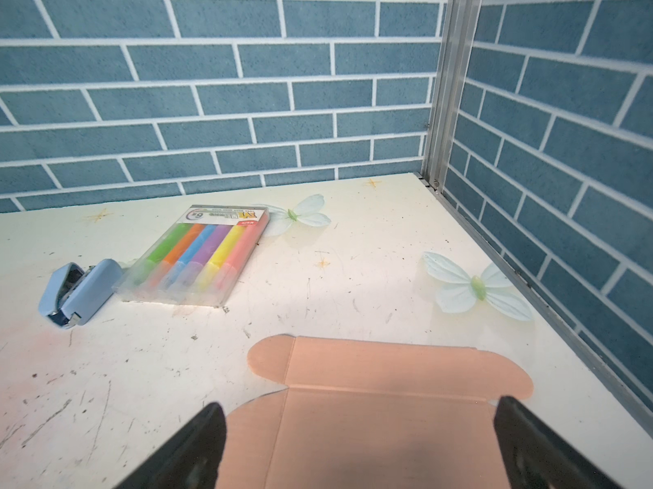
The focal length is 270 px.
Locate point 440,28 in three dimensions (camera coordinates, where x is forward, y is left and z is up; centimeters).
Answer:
(39.7, -16.9, 29.4)

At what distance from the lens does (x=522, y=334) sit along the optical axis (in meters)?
0.218

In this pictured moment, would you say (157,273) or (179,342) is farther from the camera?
(157,273)

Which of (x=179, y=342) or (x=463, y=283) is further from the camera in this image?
(x=463, y=283)

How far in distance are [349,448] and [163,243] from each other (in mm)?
269

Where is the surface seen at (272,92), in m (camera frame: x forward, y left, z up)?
(0.417, 0.075, 0.204)

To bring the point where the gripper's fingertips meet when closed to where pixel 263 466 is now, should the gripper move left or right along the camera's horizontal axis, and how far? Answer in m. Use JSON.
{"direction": "left", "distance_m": 0.045}

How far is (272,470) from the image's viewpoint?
0.160m

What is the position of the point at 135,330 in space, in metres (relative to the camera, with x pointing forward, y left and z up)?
(0.252, 0.161, -0.070)

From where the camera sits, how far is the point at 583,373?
18.8 cm

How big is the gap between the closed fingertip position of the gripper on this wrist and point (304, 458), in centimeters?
10.0

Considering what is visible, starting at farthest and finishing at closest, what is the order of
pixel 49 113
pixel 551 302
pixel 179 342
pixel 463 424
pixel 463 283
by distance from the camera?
pixel 49 113 → pixel 551 302 → pixel 463 283 → pixel 179 342 → pixel 463 424

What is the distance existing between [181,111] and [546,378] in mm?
507

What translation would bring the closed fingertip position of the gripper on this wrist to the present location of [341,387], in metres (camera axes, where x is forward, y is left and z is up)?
(0.104, -0.002, -0.043)

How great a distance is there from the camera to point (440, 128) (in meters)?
0.449

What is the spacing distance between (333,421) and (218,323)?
0.425 ft

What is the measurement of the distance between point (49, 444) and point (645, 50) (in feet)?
1.588

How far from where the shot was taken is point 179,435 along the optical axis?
0.080m

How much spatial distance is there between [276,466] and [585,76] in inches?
15.02

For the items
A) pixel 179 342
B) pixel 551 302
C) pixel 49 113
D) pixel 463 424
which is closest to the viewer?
pixel 463 424

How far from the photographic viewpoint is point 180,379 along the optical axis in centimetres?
21.4

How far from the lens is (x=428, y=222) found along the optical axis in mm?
355

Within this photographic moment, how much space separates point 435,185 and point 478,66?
182 millimetres

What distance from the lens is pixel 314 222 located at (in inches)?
14.41

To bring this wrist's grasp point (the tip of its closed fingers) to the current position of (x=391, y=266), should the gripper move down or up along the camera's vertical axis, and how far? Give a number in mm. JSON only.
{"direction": "up", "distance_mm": 31}

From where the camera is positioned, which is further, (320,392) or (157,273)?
(157,273)

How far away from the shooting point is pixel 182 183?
0.473 m
